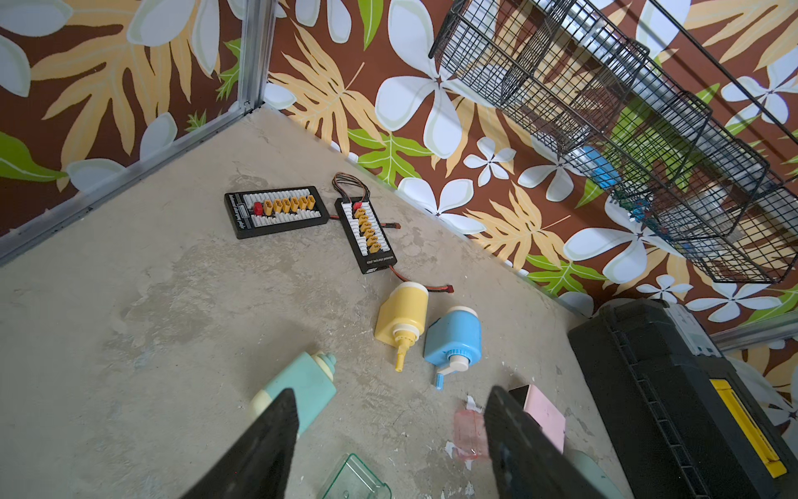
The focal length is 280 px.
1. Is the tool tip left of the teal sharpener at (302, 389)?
No.
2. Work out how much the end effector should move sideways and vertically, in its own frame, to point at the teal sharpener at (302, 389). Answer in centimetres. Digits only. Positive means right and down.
[-8.9, 14.7]
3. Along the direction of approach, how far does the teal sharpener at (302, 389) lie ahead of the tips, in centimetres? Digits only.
11.7
